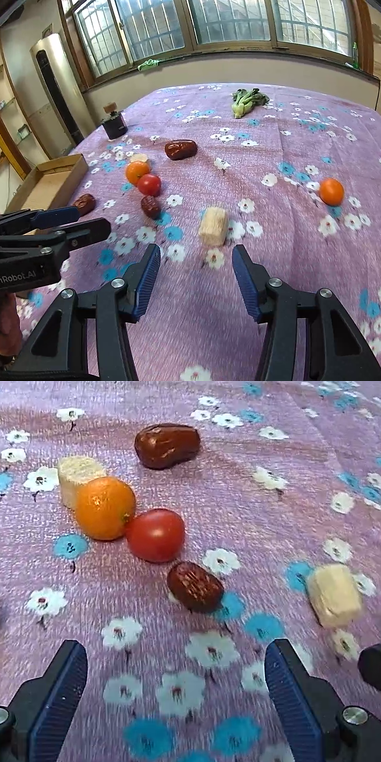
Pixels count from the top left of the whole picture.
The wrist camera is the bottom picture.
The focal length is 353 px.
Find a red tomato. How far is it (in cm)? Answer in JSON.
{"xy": [156, 535], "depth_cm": 18.9}
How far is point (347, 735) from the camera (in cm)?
6.9
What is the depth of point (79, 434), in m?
0.256
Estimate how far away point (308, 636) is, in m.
0.190
